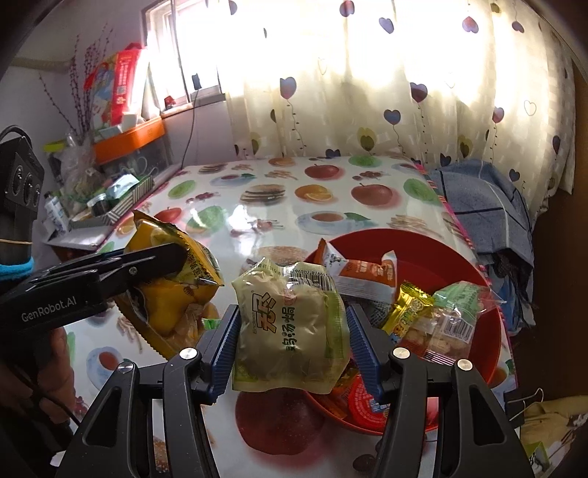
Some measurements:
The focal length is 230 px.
### camera to the spot at (329, 336) distance pls
[cm]
10.5 cm.

### closer to camera: the spot at (289, 136) or the spot at (315, 216)?
The spot at (315, 216).

### Who is nearer to the camera, the spot at (180, 228) or the spot at (280, 146)?
The spot at (180, 228).

### how far is it the spot at (329, 336) to the spot at (280, 146)
[cm]
60.7 cm.

### Estimate the camera's range to the spot at (331, 169). [cm]
50.8 cm.

### So how far away from us is the spot at (314, 227) in this picture? [cm]
34.8 cm.

### Length of the straight line joining the spot at (289, 136) and the spot at (315, 216)? [cm]
34.5 cm.

